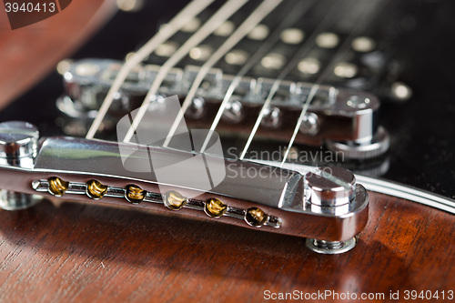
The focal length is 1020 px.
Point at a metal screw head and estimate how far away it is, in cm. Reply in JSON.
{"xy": [329, 186], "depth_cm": 24.1}
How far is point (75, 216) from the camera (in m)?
0.265
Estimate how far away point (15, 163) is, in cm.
26.0
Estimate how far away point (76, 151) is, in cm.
25.8
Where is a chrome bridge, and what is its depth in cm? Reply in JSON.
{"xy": [246, 103], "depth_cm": 29.1}
